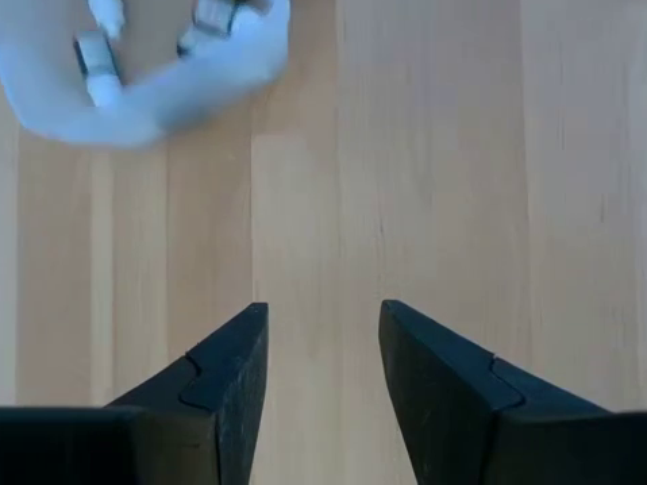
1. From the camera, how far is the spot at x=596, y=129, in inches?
8.6 inches
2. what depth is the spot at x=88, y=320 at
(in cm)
23.6 centimetres
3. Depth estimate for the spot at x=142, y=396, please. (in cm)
6.1 centimetres
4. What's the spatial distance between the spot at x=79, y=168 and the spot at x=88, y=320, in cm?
8.8 centimetres
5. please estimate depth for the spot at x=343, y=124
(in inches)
9.1 inches
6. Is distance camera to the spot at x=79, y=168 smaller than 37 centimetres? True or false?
true
